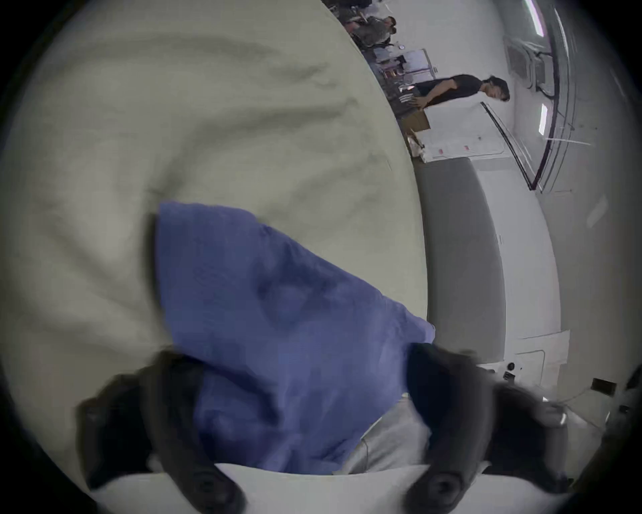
What distance is the point at (463, 295) from the camera at? Answer: 0.88 meters
Which is farther out, the point at (436, 139) or the point at (478, 227)? Answer: the point at (436, 139)
For this image, determine the depth of the point at (444, 135). Answer: 5.76 meters
Find the depth of the point at (442, 247). Answer: 1.04 meters
What depth would a depth sensor at the camera report for the point at (415, 148)? Answer: 3.78 meters
What depth would a depth sensor at the camera report for the point at (413, 124)? Answer: 4.09 meters
